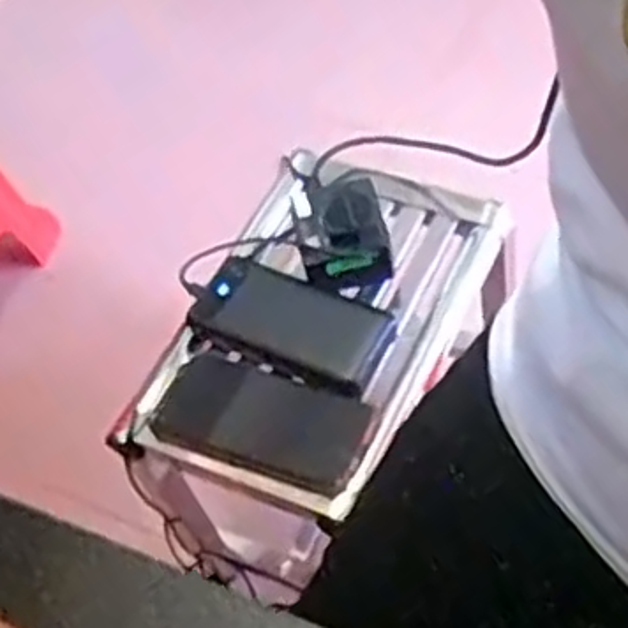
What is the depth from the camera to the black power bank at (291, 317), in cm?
81.0
